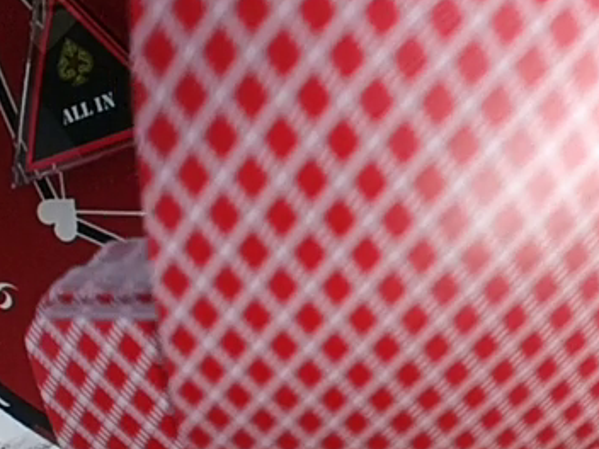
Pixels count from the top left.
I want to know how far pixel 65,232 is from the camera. 187 millimetres
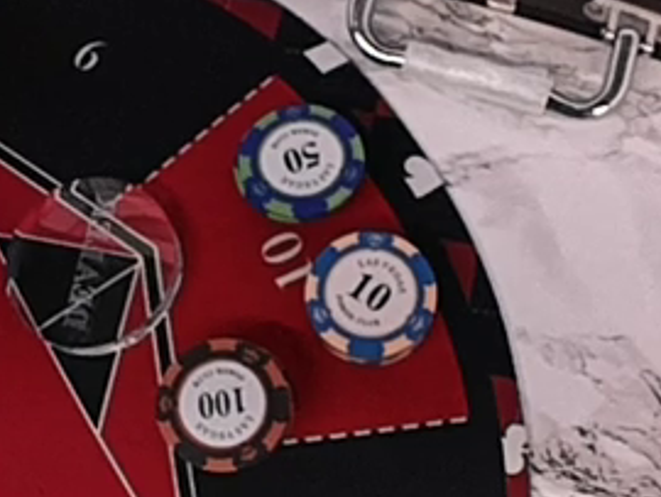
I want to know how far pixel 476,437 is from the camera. 257 millimetres
